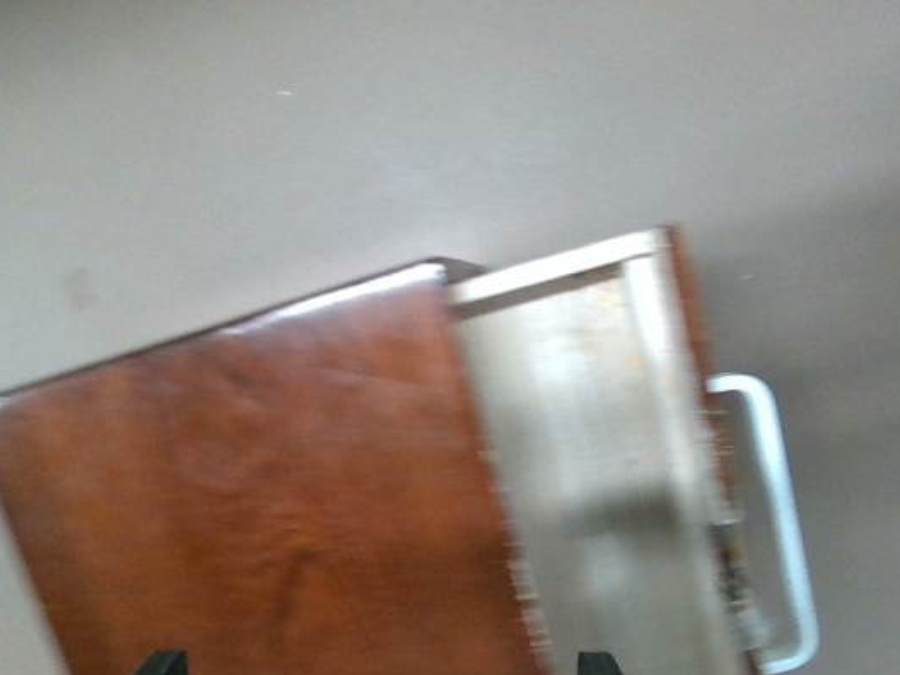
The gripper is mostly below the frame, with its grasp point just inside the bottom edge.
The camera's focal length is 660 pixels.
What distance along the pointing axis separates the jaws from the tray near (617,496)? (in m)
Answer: 0.214 m
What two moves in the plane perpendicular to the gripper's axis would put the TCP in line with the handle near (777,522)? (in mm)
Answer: right: 268 mm and down: 42 mm
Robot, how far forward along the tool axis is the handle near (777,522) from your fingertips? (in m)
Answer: 0.316 m
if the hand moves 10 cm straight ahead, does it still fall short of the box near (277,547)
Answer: yep
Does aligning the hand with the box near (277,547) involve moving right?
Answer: nope
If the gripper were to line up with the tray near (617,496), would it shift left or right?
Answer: right
